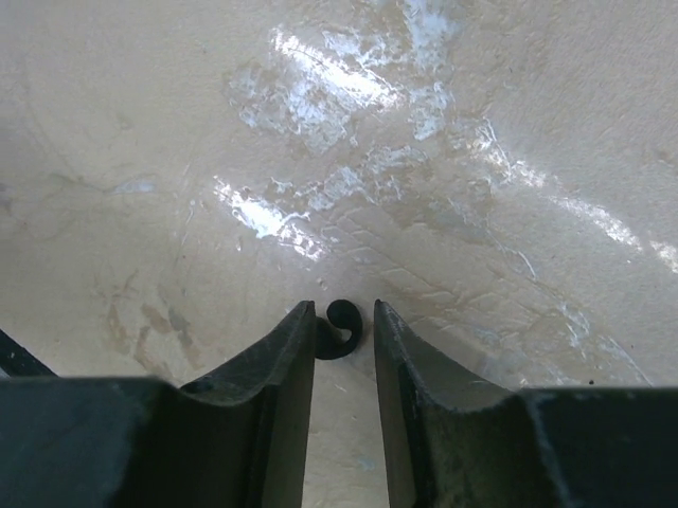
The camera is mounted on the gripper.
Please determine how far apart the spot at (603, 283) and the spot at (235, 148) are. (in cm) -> 15.6 cm
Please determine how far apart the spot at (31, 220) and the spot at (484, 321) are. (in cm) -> 23.5 cm
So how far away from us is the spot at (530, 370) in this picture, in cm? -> 15.9 cm
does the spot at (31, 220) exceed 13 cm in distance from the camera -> Yes
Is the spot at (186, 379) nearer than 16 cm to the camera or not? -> No
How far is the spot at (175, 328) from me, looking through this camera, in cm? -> 20.2 cm
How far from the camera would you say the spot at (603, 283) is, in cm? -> 14.9 cm
